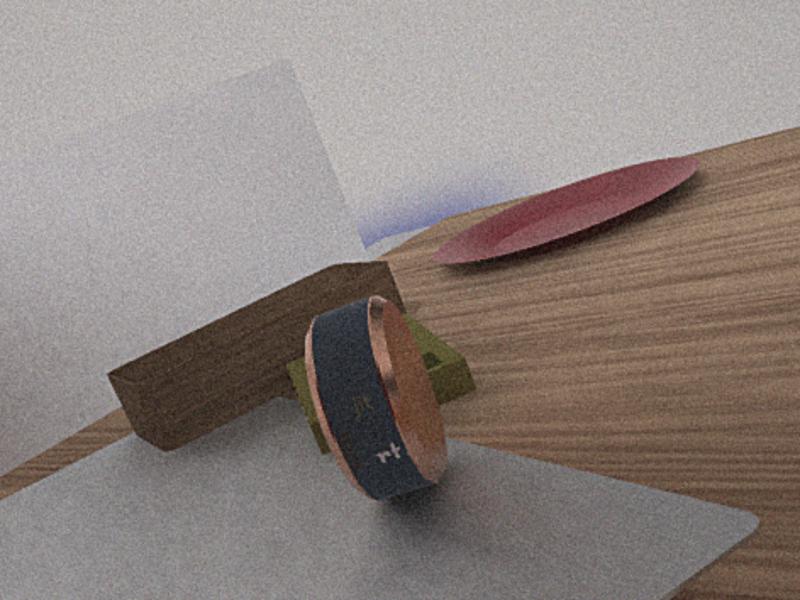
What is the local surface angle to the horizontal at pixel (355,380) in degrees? 60
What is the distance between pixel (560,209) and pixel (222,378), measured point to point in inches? 15.6
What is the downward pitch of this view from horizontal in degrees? 11
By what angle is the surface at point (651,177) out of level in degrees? 17
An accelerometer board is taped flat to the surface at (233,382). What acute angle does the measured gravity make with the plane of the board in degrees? 0
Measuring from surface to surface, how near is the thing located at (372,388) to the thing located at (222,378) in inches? 8.2
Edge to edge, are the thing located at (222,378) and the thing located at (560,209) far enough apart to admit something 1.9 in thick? Yes.
